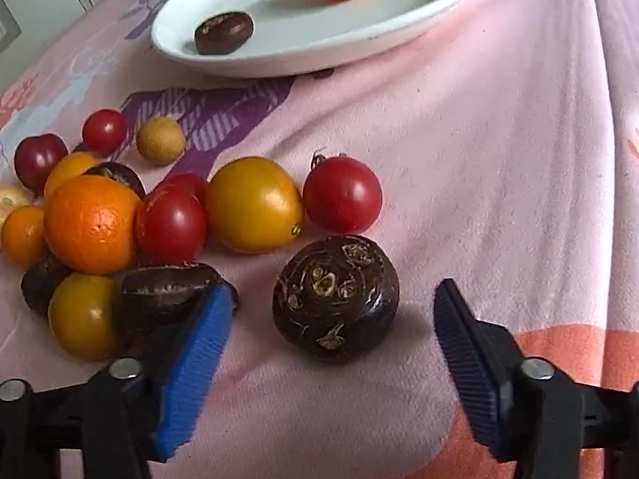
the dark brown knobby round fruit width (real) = 3.8 centimetres
